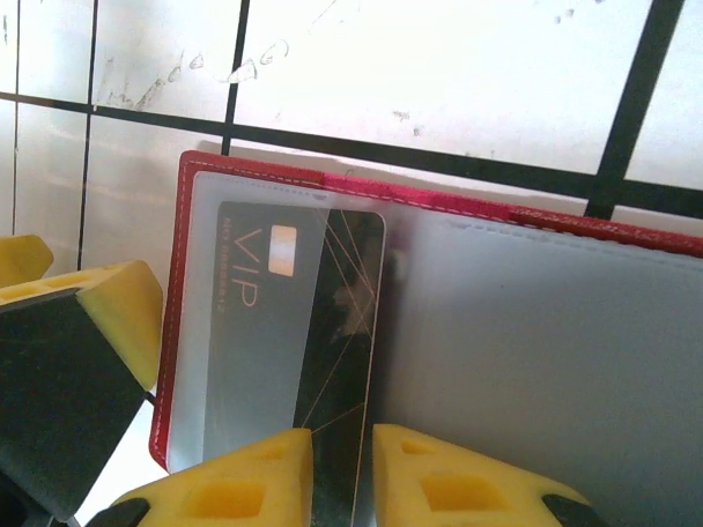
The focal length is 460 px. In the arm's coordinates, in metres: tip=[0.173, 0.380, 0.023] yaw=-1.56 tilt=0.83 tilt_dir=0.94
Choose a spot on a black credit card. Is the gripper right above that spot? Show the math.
Black credit card: pixel (352, 324)
Where the gripper would land: (355, 445)
Gap right in the picture ≈ 0.000 m
Gap up in the picture ≈ 0.026 m
Picture right, in the arm's axes = (cos(yaw), sin(yaw)) = (cos(-1.56), sin(-1.56)) = (0.011, -1.000)
Picture up, in the arm's axes = (-sin(yaw), cos(yaw)) = (1.000, 0.011)
Move = gap right * picture right + gap up * picture up = 0.000 * (0.011, -1.000) + 0.026 * (1.000, 0.011) = (0.026, 0.000) m
Goal = tip + move = (0.173, 0.380) + (0.026, 0.000) = (0.199, 0.380) m
Length of the move = sqrt(0.026^2 + 0.000^2) = 0.026 m
Lined up (within 0.02 m)? 0.026 >= 0.02, so no
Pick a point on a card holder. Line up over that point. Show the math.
Card holder: pixel (542, 335)
Where the gripper would land: (355, 445)
Gap right in the picture ≈ 0.037 m
Gap up in the picture ≈ 0.026 m
Picture right, in the arm's axes = (cos(yaw), sin(yaw)) = (cos(-1.56), sin(-1.56)) = (0.011, -1.000)
Picture up, in the arm's axes = (-sin(yaw), cos(yaw)) = (1.000, 0.011)
Move = gap right * picture right + gap up * picture up = 0.037 * (0.011, -1.000) + 0.026 * (1.000, 0.011) = (0.026, -0.037) m
Goal = tip + move = (0.173, 0.380) + (0.026, -0.037) = (0.199, 0.343) m
Length of the move = sqrt(0.026^2 + (-0.037)^2) = 0.045 m
Already lined up (within 0.02 m)? 0.045 >= 0.02, so no
